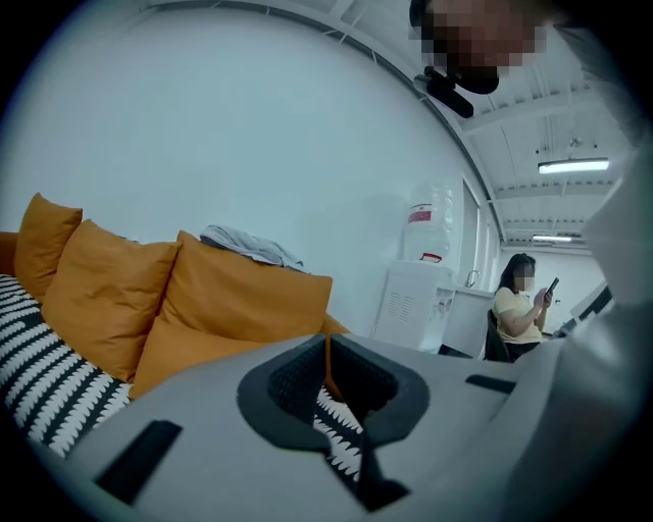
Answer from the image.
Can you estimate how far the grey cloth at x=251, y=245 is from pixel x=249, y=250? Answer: Close to 2.0 centimetres.
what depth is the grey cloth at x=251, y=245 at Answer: About 45.8 centimetres from the camera.
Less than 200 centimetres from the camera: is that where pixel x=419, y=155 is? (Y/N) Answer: Y
